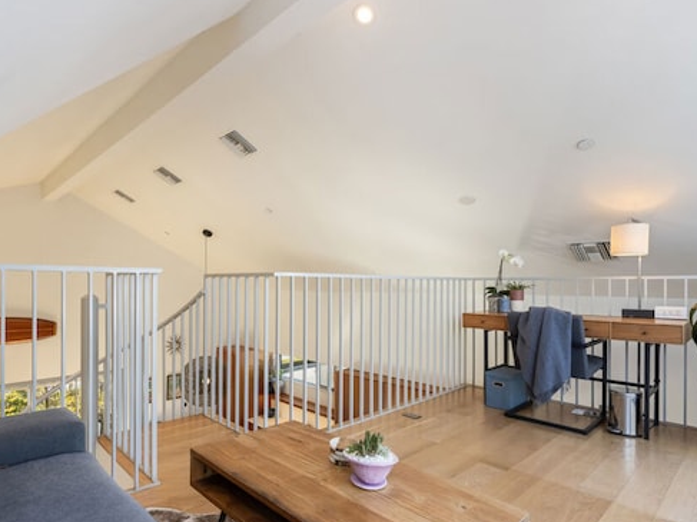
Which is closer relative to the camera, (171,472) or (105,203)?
(171,472)

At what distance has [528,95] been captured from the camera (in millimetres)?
2842

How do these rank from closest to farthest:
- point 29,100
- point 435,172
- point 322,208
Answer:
point 29,100
point 435,172
point 322,208

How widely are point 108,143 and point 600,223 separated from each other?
183 inches

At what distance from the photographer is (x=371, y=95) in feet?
10.4

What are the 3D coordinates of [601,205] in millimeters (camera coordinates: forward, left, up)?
(3552, -1996, 437)

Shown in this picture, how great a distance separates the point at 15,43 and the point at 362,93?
2.25 m

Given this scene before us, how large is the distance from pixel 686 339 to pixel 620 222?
120 cm

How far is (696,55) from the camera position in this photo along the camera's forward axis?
241 centimetres

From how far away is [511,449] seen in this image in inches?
105

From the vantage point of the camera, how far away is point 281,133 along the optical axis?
12.8ft

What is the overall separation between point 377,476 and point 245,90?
322 centimetres

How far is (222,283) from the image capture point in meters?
3.30

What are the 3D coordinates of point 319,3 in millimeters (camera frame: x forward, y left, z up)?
(2161, 154, 1295)

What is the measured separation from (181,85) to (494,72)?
86.0 inches

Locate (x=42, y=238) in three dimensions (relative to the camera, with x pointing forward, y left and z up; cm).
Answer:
(626, 484, 36)

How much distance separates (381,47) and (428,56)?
0.31 m

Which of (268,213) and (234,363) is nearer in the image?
(234,363)

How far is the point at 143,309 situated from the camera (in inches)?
84.6

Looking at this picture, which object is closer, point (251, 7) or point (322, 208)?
point (251, 7)

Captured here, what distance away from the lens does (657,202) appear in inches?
134

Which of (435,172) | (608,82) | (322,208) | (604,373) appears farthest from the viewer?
(322,208)

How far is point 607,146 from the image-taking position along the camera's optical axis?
3053 mm
